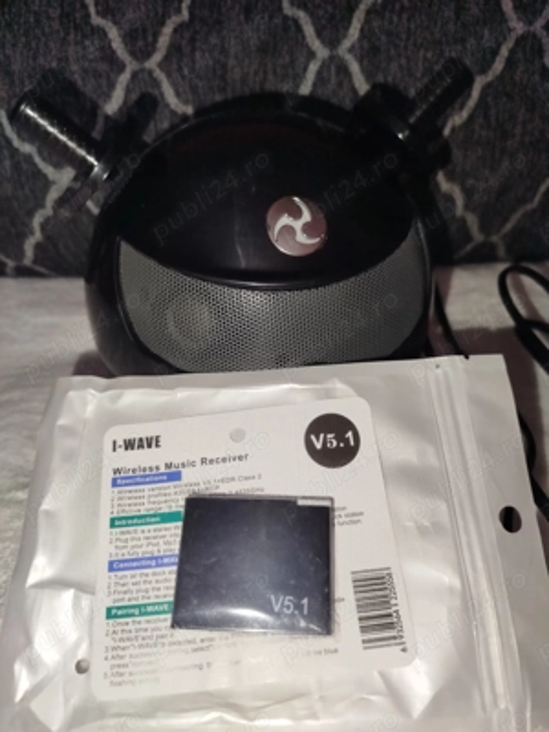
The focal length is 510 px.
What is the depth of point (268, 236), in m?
0.168
